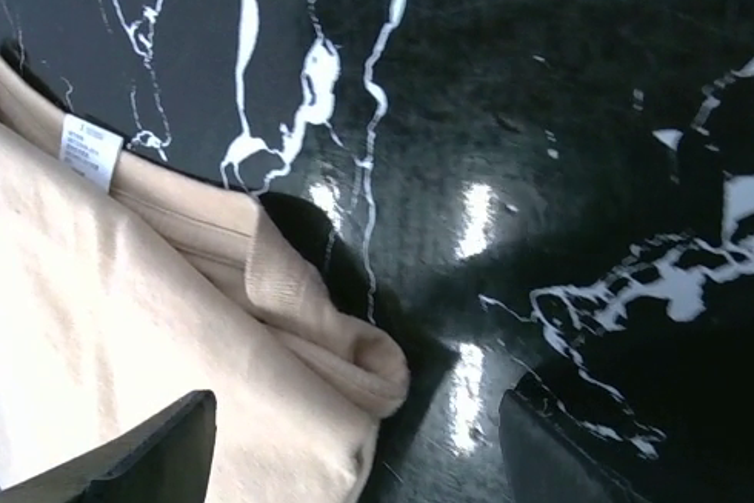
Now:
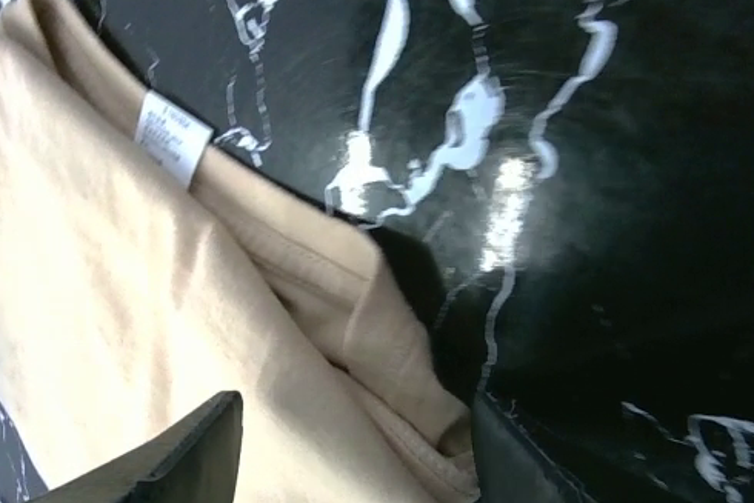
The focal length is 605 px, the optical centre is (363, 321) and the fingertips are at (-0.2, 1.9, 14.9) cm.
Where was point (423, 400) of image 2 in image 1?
[323, 324]
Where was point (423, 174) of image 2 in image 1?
[291, 135]
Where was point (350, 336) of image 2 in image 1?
[249, 285]
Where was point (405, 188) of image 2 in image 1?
[280, 151]
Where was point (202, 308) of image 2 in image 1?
[128, 287]
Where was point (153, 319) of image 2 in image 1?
[90, 317]
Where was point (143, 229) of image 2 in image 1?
[70, 231]
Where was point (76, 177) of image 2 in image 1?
[8, 196]
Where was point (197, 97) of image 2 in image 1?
[107, 111]
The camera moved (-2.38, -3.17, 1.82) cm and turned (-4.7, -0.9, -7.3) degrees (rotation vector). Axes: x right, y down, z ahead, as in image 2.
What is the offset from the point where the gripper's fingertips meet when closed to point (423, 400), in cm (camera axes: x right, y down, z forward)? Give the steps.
Match in image 1: (323, 324)
Lens distortion: small
Without the rotation = (323, 324) rotated by (4.7, 0.9, 7.3) degrees = (336, 270)
Parallax in y = 270 - 400 = -130 px
Pixels from centre = 270 - 321 = -51 px
Depth = (focal length · move down - pixels from centre · move ahead) / parallax = (605 · (-3.17) - (-51) · 1.82) / (-130) = (-1917.85 - (-92.82)) / (-130) = -1825.03 / (-130) = 14.0 cm
Right of the camera = (x - centre x) · depth / focal length = (423 - 363) · 14.0 / 605 = 1.4 cm
Down from the camera = (y - centre y) · depth / focal length = (400 - 321) · 14.0 / 605 = 1.8 cm
From the fingertips = (right, down, depth) - fingertips = (1.4, 1.8, 14.0) - (-0.2, 1.9, 14.9) = (1.6, -0.1, -0.9) cm
Between the fingers? yes
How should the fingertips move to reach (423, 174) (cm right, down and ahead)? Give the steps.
Match in image 1: (291, 135)
Lens distortion: small
Without the rotation = (291, 135) rotated by (4.7, 0.9, 7.3) degrees = (327, 72)
Parallax in y = 72 - 174 = -102 px
Pixels from centre = 72 - 321 = -249 px
Depth = (focal length · move down - pixels from centre · move ahead) / parallax = (605 · (-3.17) - (-249) · 1.82) / (-102) = (-1917.85 - (-453.18)) / (-102) = -1464.67 / (-102) = 14.4 cm
Right of the camera = (x - centre x) · depth / focal length = (423 - 363) · 14.4 / 605 = 1.4 cm
Down from the camera = (y - centre y) · depth / focal length = (174 - 321) · 14.4 / 605 = -3.5 cm
From the fingertips = (right, down, depth) - fingertips = (1.4, -3.5, 14.4) - (-0.2, 1.9, 14.9) = (1.6, -5.4, -0.5) cm
Between the fingers? no
